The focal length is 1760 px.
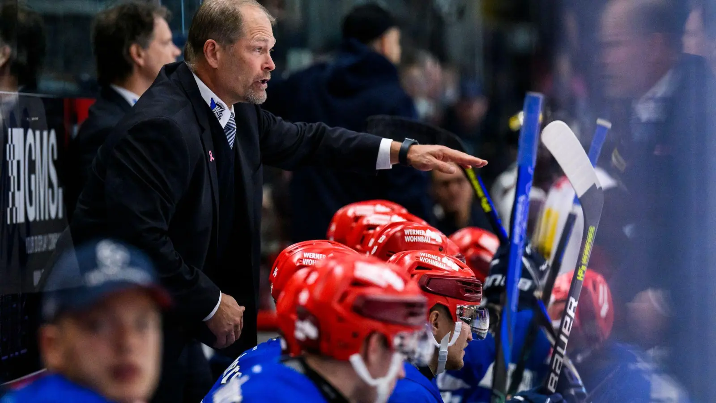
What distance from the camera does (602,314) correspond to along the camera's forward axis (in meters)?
5.71

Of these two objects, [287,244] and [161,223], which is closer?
[161,223]

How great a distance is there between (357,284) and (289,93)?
5184mm

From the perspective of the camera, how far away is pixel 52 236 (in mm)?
6574

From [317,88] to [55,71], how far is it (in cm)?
188

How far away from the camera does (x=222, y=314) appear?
5.20m

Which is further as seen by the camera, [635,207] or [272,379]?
[635,207]

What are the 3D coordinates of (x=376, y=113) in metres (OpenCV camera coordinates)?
(0.09, -0.42, 8.37)

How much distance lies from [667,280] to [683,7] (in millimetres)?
775

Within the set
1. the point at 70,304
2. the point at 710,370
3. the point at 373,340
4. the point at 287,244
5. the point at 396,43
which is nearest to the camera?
the point at 70,304

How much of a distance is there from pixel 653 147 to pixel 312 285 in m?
1.74

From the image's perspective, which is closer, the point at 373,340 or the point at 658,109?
the point at 373,340

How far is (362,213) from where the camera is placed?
23.1ft

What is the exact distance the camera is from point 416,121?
299 inches

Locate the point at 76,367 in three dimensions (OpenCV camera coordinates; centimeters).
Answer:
(-46, 27, 285)

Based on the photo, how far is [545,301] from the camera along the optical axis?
6.43 m

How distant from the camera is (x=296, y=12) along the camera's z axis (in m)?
11.1

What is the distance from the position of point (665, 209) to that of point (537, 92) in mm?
3456

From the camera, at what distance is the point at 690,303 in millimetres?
4875

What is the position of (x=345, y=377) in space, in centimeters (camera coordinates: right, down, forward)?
(-2, 35, 355)

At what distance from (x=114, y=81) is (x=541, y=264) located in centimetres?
184

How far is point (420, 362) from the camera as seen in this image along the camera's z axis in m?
4.16

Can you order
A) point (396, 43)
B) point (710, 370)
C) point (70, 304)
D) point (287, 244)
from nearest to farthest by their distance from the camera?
point (70, 304) < point (710, 370) < point (396, 43) < point (287, 244)
